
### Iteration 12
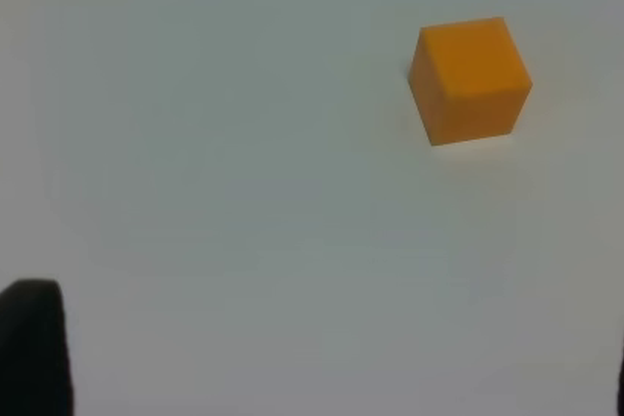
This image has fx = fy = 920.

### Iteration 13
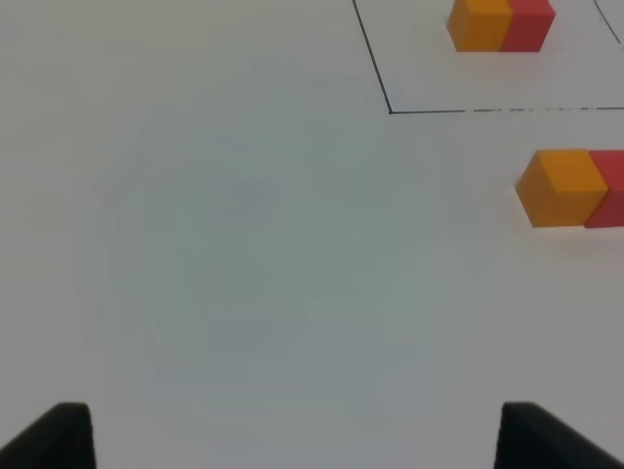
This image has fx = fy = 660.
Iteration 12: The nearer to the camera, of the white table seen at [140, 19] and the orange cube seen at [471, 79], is the orange cube.
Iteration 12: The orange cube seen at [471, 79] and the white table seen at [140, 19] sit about 139 mm from each other.
